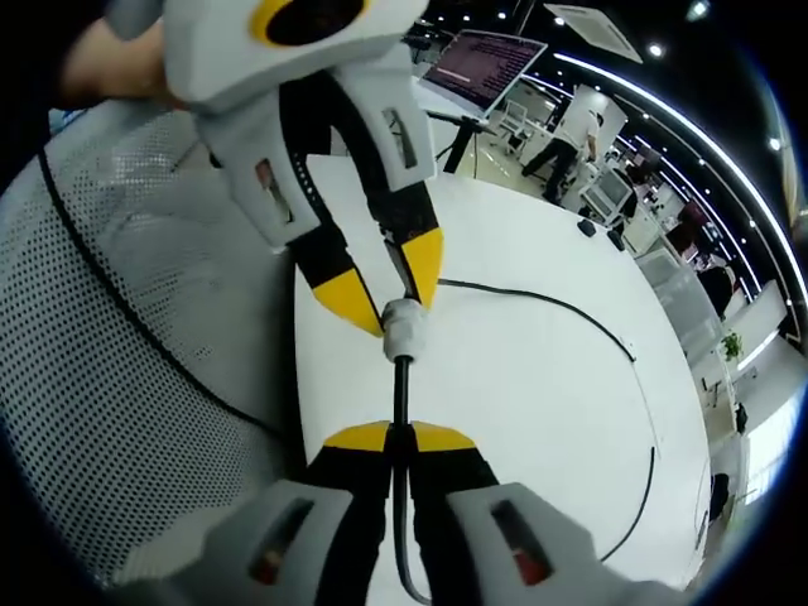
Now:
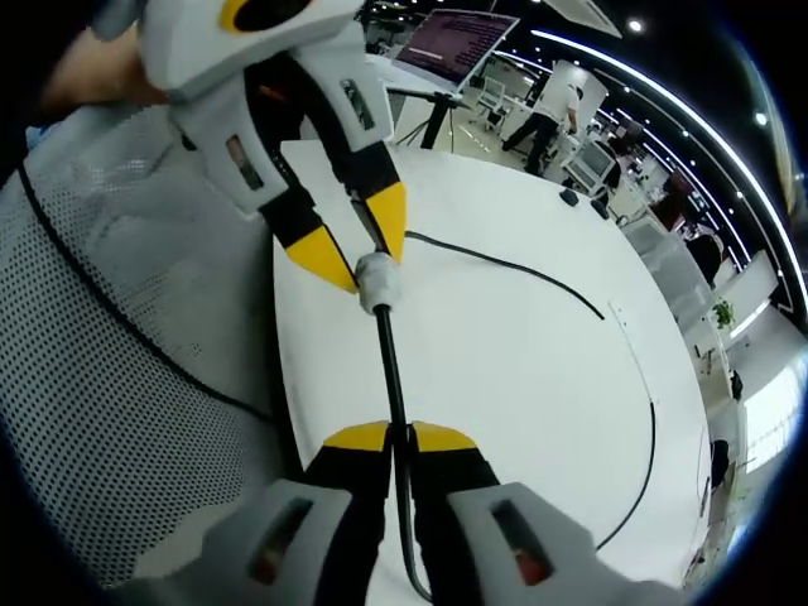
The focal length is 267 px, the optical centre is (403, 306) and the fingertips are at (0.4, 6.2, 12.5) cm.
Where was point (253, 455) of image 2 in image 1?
[259, 466]
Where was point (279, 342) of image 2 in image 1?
[296, 363]
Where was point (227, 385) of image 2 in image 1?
[238, 393]
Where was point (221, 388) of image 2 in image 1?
[231, 397]
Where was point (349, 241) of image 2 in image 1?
[377, 280]
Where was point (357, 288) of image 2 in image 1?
[383, 332]
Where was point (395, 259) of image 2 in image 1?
[425, 306]
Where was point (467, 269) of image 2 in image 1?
[491, 301]
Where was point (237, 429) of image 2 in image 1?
[244, 438]
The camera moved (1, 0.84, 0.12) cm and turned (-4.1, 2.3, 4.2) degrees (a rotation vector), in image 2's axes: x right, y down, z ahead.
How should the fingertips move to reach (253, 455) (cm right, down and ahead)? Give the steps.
In image 1: (259, 466)
Lens distortion: too large to triangulate
Estimated depth: about 14.7 cm
Right of the camera: about -10.8 cm
Down from the camera: about 10.7 cm
Offset = (right, down, depth) - fingertips = (-10.8, 10.7, 14.7) - (0.4, 6.2, 12.5) = (-11.2, 4.5, 2.2) cm
Between the fingers? no
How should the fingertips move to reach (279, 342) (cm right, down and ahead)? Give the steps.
In image 1: (296, 363)
Lens distortion: too large to triangulate
Estimated depth: about 21.4 cm
Right of the camera: about -10.8 cm
Down from the camera: about 3.2 cm
Offset = (right, down, depth) - fingertips = (-10.8, 3.2, 21.4) - (0.4, 6.2, 12.5) = (-11.2, -3.0, 8.9) cm
Between the fingers? no
